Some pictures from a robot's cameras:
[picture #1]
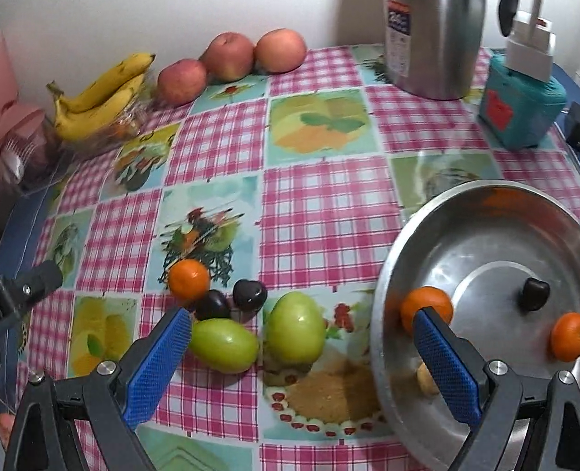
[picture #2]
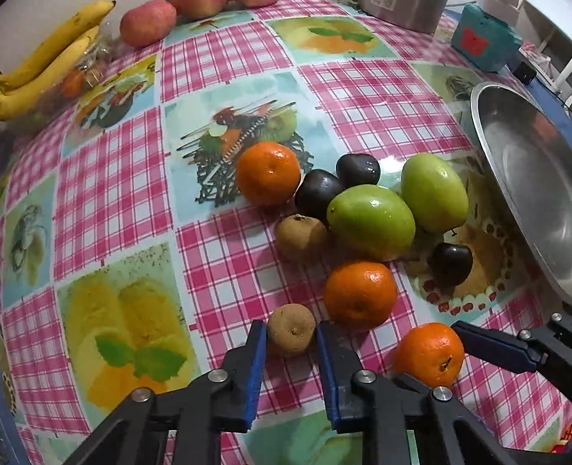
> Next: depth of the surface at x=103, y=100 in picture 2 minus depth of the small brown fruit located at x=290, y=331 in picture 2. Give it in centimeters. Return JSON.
{"answer_cm": 8.6}
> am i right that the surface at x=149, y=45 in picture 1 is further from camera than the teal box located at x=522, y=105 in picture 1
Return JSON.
{"answer": true}
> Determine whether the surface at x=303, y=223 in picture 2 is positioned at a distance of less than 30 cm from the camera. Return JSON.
{"answer": true}
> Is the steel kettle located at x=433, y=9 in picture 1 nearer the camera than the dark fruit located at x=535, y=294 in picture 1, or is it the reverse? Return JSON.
{"answer": "dark fruit"}
